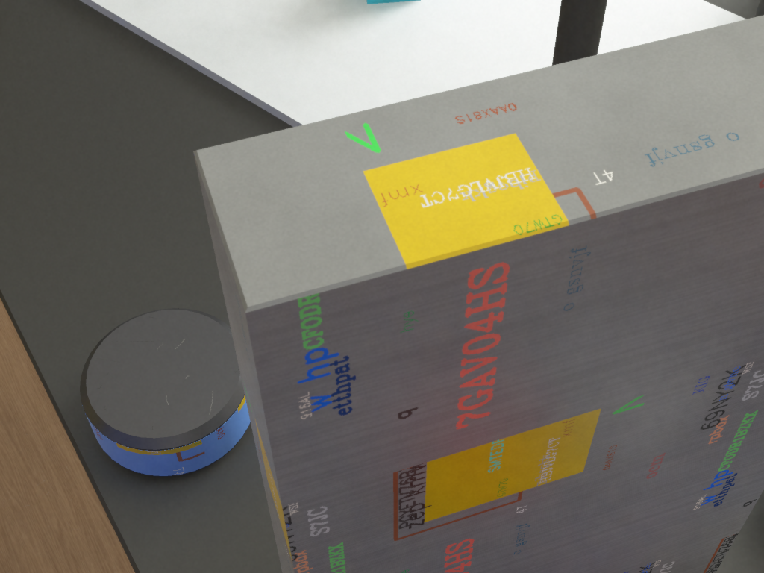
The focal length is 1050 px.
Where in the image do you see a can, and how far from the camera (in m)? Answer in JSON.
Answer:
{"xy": [166, 392], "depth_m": 0.518}

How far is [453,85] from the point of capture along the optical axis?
699 millimetres

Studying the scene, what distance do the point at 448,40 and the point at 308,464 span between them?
1.639 ft

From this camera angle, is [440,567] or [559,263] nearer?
[559,263]

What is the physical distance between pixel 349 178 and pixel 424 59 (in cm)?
48.6

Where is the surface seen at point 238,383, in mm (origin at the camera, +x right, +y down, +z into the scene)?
(-71, 48, 522)

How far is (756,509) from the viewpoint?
1.687 feet

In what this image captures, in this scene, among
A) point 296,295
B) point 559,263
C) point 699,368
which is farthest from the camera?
point 699,368

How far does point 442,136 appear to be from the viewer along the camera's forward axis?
0.840 feet

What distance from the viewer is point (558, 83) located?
0.879ft

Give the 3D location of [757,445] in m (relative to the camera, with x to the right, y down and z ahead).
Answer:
(0.134, 0.057, 0.377)

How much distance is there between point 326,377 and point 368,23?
529 millimetres

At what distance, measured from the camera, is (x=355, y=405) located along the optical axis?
0.27 m

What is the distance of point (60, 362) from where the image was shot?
573 mm

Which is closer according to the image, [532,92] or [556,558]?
[532,92]

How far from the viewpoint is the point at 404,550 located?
1.133 ft

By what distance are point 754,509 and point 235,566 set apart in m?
0.25

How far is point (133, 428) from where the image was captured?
0.51 m
